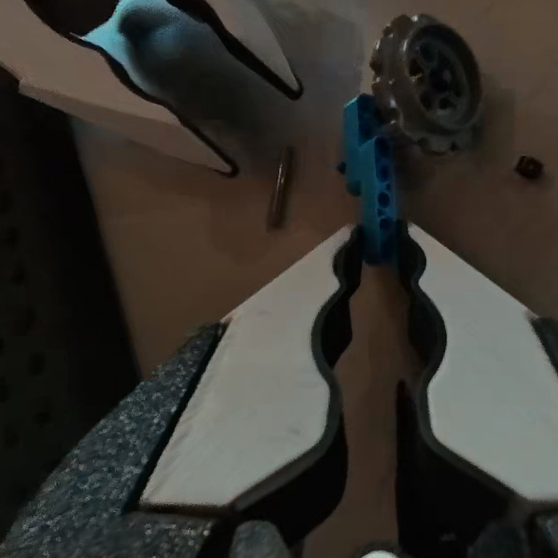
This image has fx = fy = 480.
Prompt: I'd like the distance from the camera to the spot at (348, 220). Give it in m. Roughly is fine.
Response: 0.16 m

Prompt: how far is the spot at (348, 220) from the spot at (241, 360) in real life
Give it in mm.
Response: 89 mm

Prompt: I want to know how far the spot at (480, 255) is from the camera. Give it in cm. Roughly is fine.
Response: 13 cm

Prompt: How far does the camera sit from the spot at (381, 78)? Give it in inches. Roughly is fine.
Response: 5 in

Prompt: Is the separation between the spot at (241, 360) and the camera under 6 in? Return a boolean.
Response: true

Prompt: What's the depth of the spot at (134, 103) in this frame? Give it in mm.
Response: 161 mm

